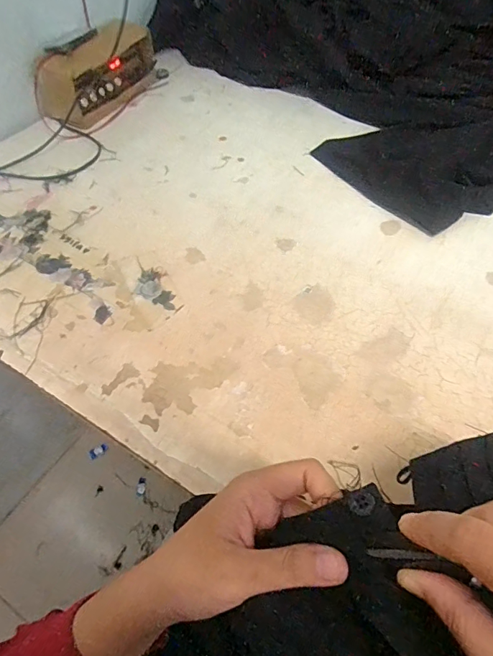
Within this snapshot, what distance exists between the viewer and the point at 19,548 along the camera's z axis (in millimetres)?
1042

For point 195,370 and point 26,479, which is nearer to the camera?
point 195,370

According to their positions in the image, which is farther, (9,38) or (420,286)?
(9,38)

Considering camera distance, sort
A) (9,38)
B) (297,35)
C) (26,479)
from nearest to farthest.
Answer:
(9,38), (297,35), (26,479)

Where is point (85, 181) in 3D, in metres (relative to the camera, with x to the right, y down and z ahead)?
(-0.212, -0.193, 0.547)

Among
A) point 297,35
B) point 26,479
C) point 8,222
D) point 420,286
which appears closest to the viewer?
point 420,286

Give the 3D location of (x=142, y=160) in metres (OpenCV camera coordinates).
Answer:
(-0.143, -0.231, 0.572)

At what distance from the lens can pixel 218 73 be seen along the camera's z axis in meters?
0.72

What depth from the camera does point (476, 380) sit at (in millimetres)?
384

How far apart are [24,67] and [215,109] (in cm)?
28.0

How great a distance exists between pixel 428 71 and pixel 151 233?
463mm

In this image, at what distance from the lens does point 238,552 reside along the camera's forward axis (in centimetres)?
19.9

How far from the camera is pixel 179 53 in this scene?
0.75 metres

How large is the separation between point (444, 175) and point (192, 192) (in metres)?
0.32

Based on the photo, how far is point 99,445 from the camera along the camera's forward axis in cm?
112.2

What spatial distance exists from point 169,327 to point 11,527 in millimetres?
925

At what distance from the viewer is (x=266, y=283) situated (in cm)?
45.5

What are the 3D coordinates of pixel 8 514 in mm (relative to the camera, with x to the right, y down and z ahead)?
(-578, 455, 1009)

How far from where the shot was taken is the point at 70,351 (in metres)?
0.40

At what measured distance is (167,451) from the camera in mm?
348

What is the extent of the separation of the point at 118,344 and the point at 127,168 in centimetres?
28.2

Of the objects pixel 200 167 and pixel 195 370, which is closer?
pixel 195 370

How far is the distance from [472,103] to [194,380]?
56.4cm
